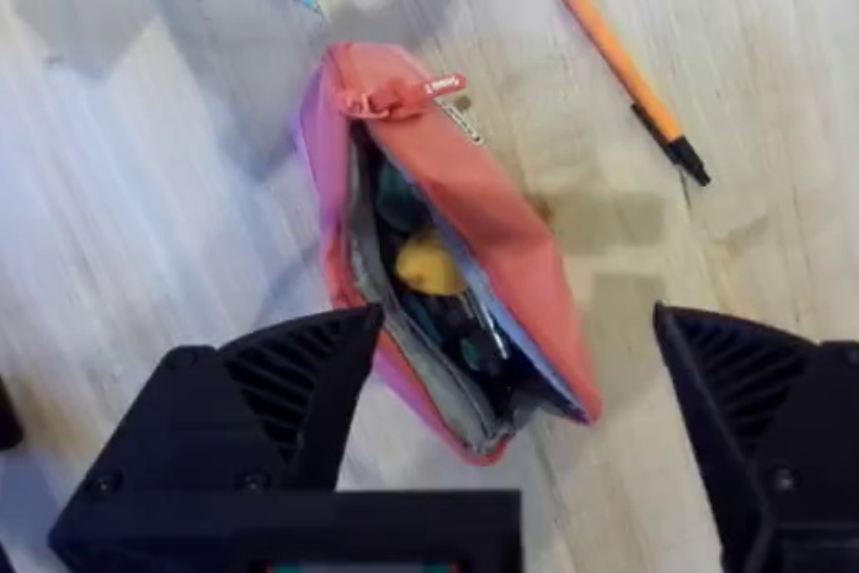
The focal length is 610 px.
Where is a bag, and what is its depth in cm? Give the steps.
Position in the image: (481, 362)
Edges: (323, 57), (526, 419)
Size in pixels = √((526 − 323)² + (419 − 57)²) = 415 px
Actual size ≈ 21.0 cm
Depth = focal length × actual size ÷ size in pixels = 610 × 21.0 ÷ 415 = 30.9 cm
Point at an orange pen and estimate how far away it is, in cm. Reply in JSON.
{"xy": [648, 107], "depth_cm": 35.0}
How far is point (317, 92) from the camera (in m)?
0.29
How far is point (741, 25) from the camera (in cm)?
35.6
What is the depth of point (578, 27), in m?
0.35
